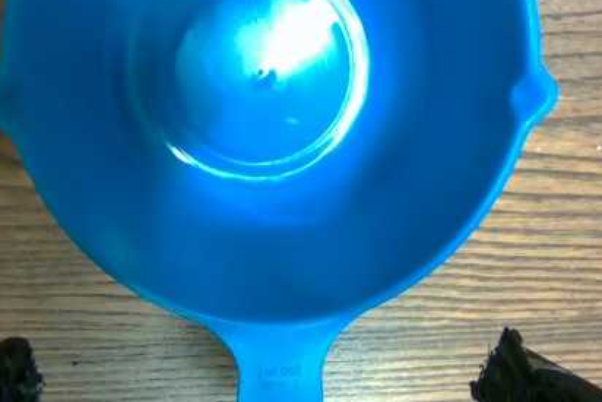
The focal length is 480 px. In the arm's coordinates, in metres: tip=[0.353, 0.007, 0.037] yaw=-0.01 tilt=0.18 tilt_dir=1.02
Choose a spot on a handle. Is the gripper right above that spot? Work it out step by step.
Handle: pixel (279, 351)
Going straight down, the gripper lands at: (265, 366)
Gap right in the image ≈ 0.002 m
Gap up in the image ≈ 0.005 m
Image right, in the arm's axes = (cos(yaw), sin(yaw)) = (cos(-0.01), sin(-0.01)) = (1.000, -0.010)
Image up, in the arm's axes = (-sin(yaw), cos(yaw)) = (0.010, 1.000)
Move = gap right × image right + gap up × image up = 0.002 × (1.000, -0.010) + 0.005 × (0.010, 1.000) = (0.002, 0.005) m
Target = tip + move = (0.353, 0.007) + (0.002, 0.005) = (0.355, 0.012) m
Distance to move = √(0.002² + 0.005²) = 0.005 m
Lined up (within 0.02 m)? 0.005 < 0.02, so yes
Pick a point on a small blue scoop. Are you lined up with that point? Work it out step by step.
Small blue scoop: pixel (266, 95)
Going straight down, the gripper lands at: (265, 366)
Gap right in the image ≈ 0.003 m
Gap up in the image ≈ 0.049 m
Image right, in the arm's axes = (cos(yaw), sin(yaw)) = (cos(-0.01), sin(-0.01)) = (1.000, -0.010)
Image up, in the arm's axes = (-sin(yaw), cos(yaw)) = (0.010, 1.000)
Move = gap right × image right + gap up × image up = 0.003 × (1.000, -0.010) + 0.049 × (0.010, 1.000) = (0.003, 0.049) m
Target = tip + move = (0.353, 0.007) + (0.003, 0.049) = (0.356, 0.056) m
Distance to move = √(0.003² + 0.049²) = 0.049 m
Lined up (within 0.02 m)? 0.049 ≥ 0.02, so no
